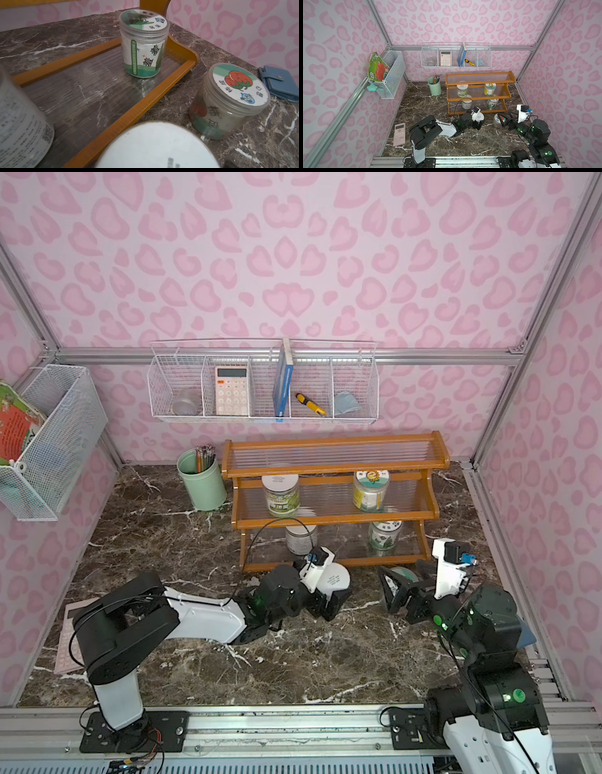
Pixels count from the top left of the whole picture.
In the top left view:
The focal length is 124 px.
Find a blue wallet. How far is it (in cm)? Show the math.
Location: (280, 85)
Edges: (268, 66), (293, 101)
Size in pixels = √((293 − 268)² + (101 − 66)²) = 43 px
Physical size ≈ 11.1 cm
Distance = focal length × physical size / size in pixels = 124 × 11.1 / 43 = 32.0 cm
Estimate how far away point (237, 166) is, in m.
0.187
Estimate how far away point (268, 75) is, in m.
0.332
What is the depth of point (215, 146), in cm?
20.1
